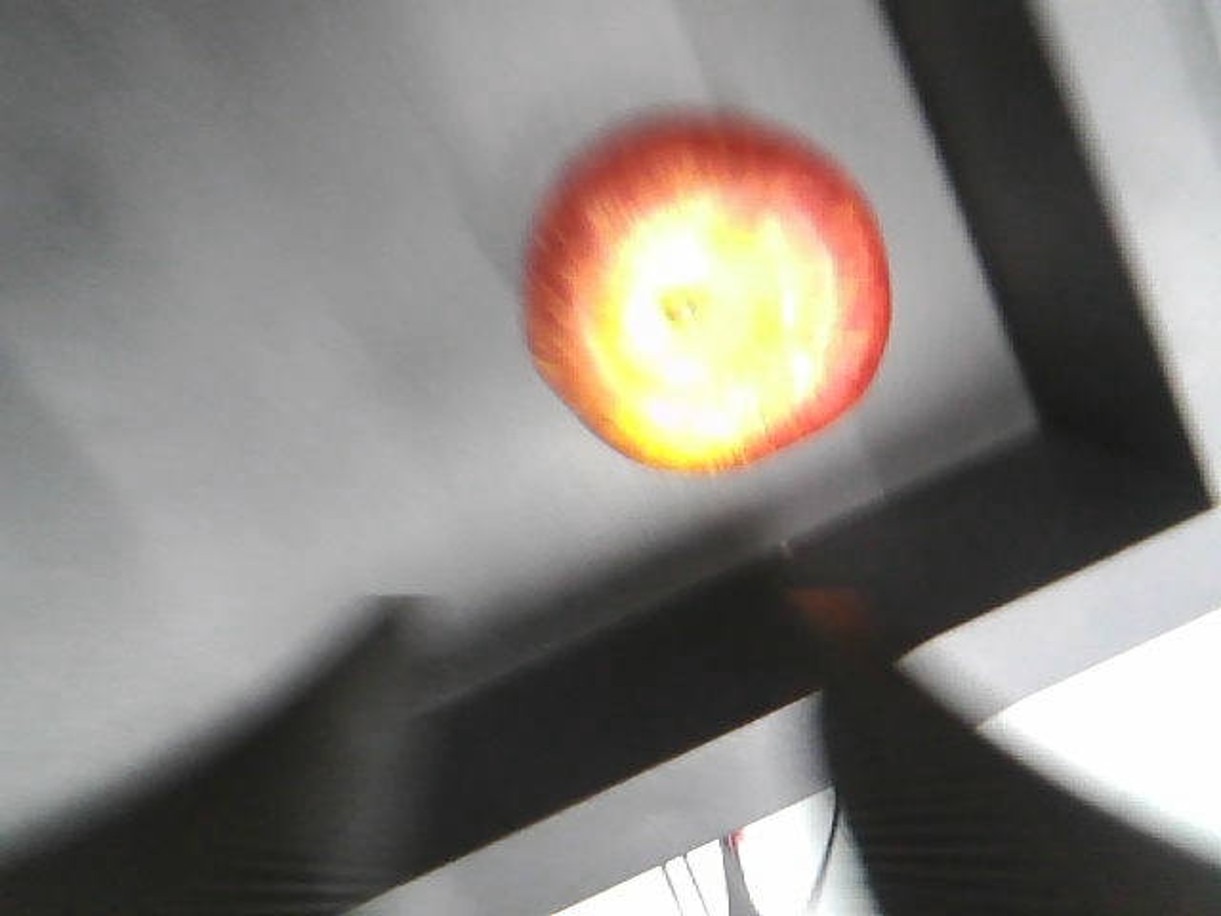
the red apple aperture needed	66 millimeters
the red apple distance to camera	164 millimeters
